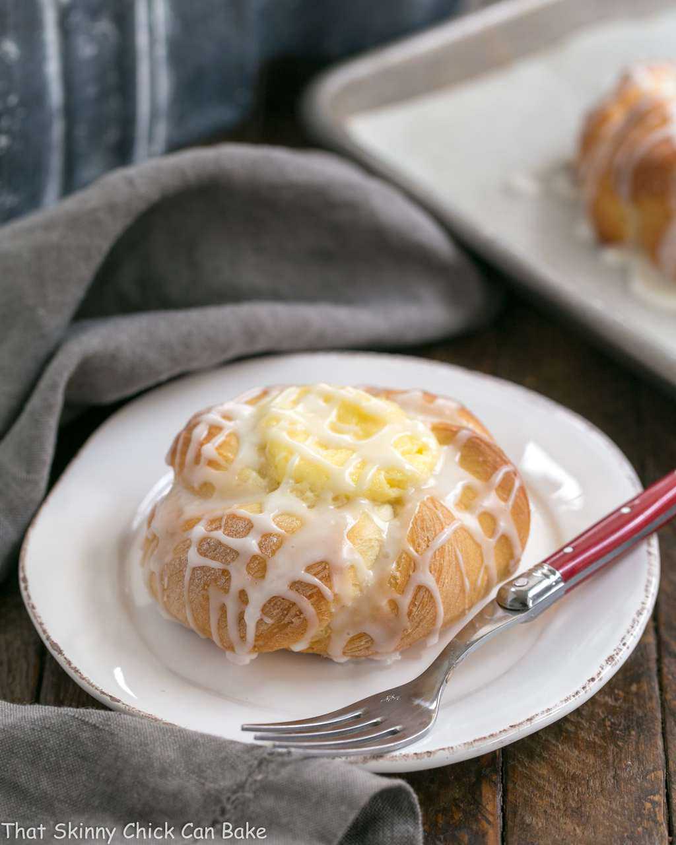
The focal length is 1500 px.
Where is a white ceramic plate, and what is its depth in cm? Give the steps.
Position in the image: (290, 682)
Endpoints: (21, 571), (655, 576)
Span in pixels = √((655 − 21)² + (576 − 571)²) = 634 px
True span ≈ 16.5 cm
Depth = focal length × true span / span in pixels = 1500 × 16.5 / 634 = 39.0 cm
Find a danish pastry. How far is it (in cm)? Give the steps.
Position in the image: (331, 519)
Endpoints: (145, 543), (527, 500)
Span in pixels = √((527 − 145)² + (543 − 500)²) = 384 px
True span ≈ 9.8 cm
Depth = focal length × true span / span in pixels = 1500 × 9.8 / 384 = 38.3 cm
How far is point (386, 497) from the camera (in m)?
0.38
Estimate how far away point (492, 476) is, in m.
0.40
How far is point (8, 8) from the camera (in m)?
0.51
